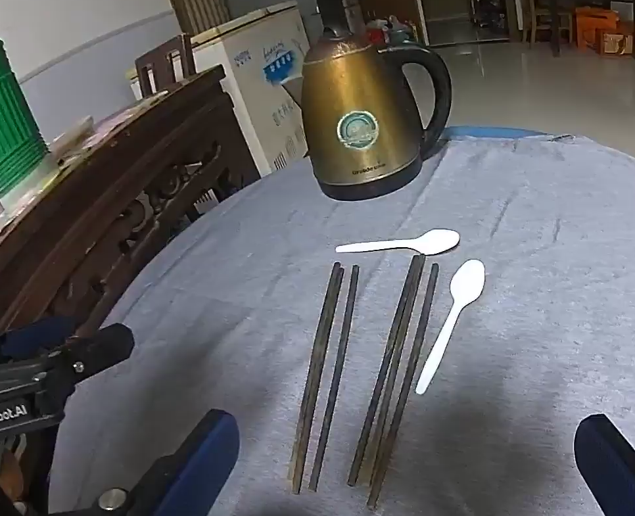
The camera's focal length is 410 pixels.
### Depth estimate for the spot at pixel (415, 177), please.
0.541 metres

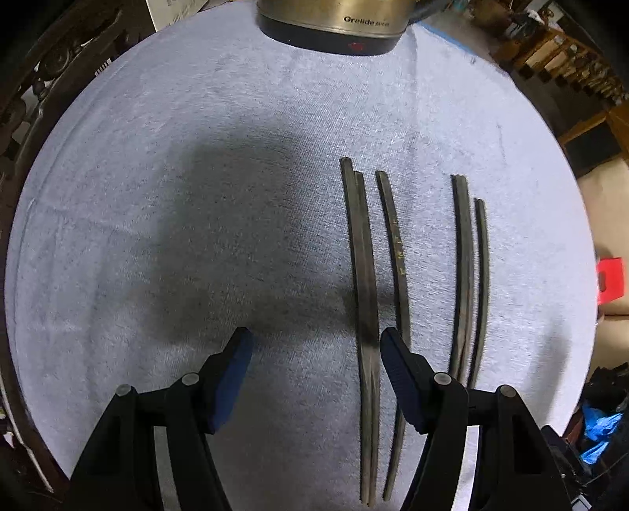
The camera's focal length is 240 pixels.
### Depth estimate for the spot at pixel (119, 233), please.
0.100 metres

